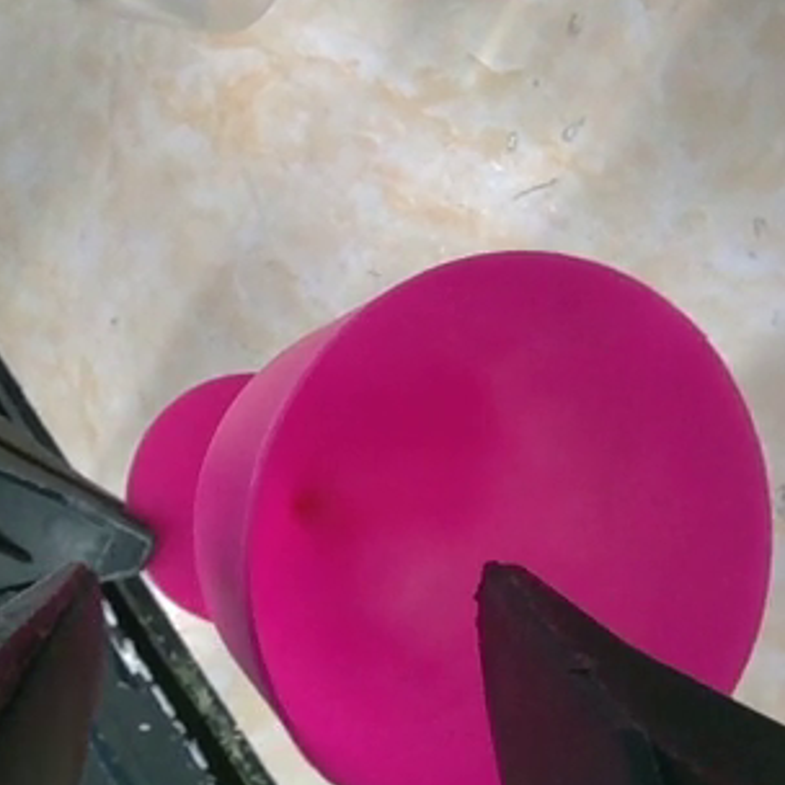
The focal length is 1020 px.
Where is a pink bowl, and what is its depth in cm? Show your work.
Location: (489, 553)
Opposite edges: (251, 680), (725, 362)
Span in pixels = sqrt((725 - 251)**2 + (680 - 362)**2) = 571 px
True span ~ 8.2 cm
Depth = focal length * true span / span in pixels = 1020 * 8.2 / 571 = 14.6 cm
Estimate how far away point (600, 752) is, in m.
0.089
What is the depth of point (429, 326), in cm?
13.8
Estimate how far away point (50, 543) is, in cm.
28.1
